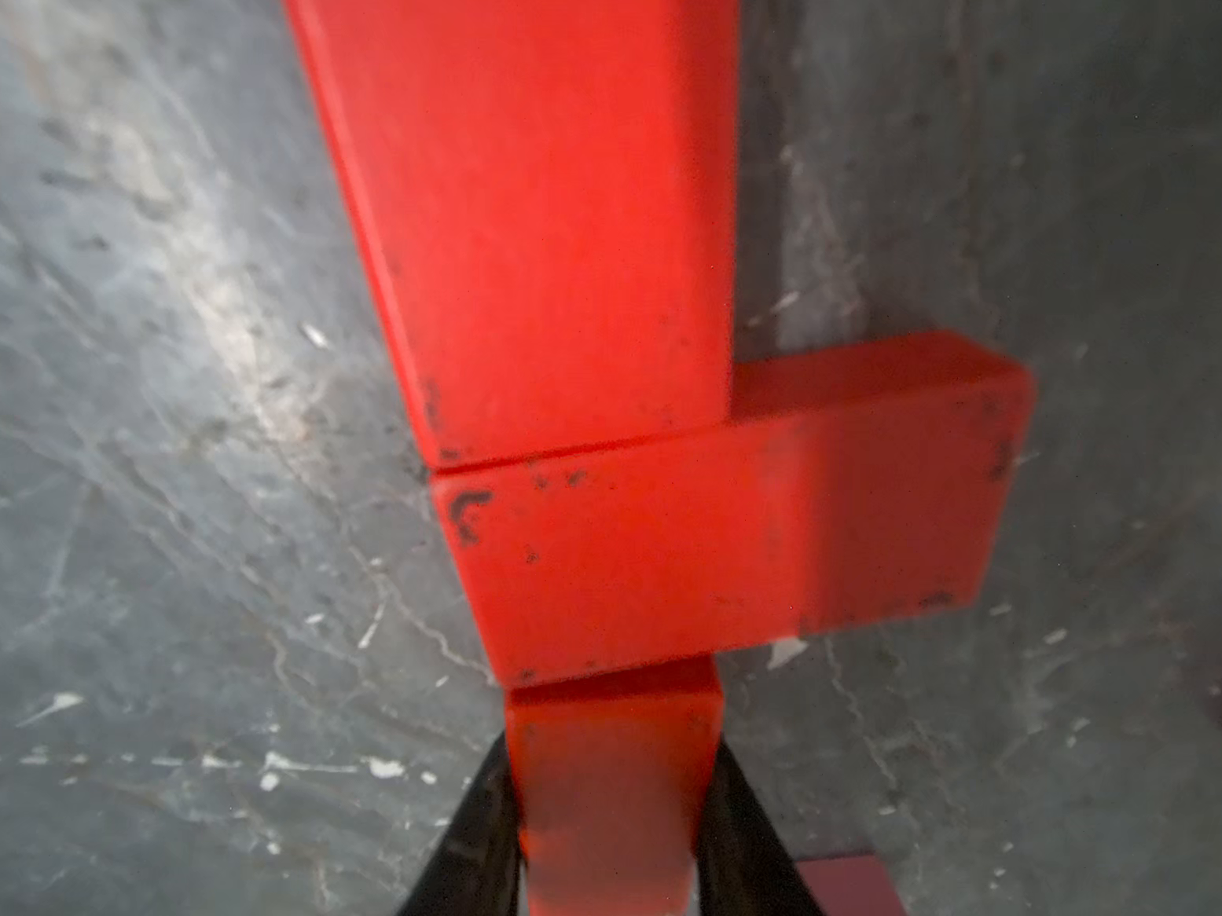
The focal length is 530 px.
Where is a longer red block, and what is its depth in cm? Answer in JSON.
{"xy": [608, 741], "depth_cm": 7.4}
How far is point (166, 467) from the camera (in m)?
0.066
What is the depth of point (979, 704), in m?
0.107
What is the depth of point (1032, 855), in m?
0.143
